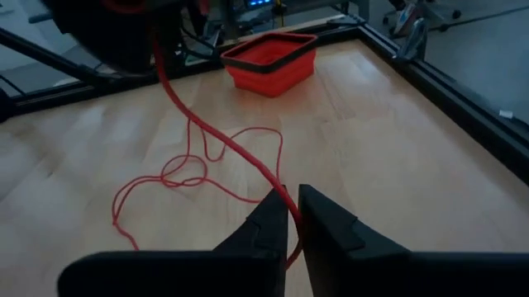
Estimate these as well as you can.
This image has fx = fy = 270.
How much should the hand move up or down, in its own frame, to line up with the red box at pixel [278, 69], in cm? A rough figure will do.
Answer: up 3 centimetres
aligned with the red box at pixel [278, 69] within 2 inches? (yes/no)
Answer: yes
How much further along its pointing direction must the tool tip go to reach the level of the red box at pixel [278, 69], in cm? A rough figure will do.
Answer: 28 centimetres
